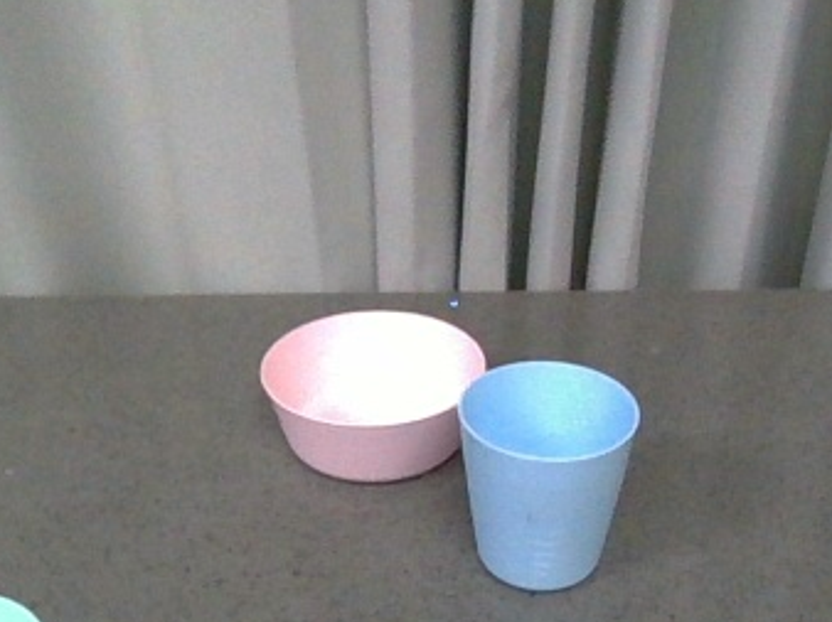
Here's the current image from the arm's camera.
Between the pink bowl at (x=365, y=384) and the blue cup at (x=547, y=426), the object deeper in the scene is the pink bowl.
In real life, the blue cup at (x=547, y=426) is about 0.104 meters long.
The true width of the blue cup at (x=547, y=426) is 0.066 meters.
